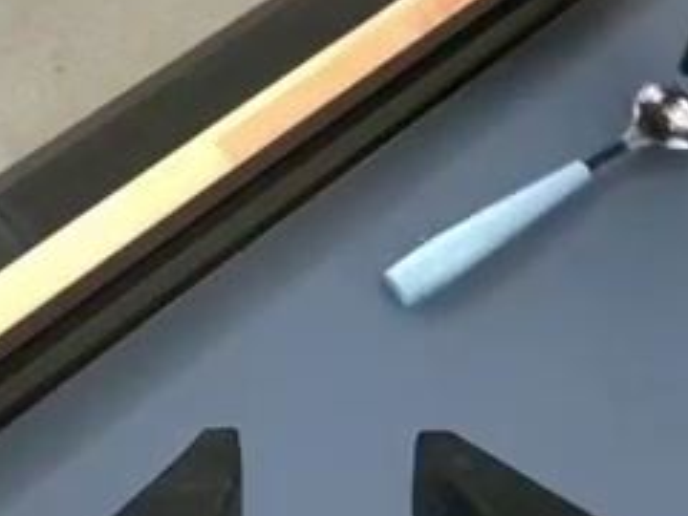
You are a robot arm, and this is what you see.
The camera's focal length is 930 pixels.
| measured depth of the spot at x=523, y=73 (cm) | 37.1 |
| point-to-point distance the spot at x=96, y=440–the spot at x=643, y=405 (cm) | 18.6 |
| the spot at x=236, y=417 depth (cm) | 29.7 |
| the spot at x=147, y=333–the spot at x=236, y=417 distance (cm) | 4.0 |
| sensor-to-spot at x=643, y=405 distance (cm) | 32.9 |
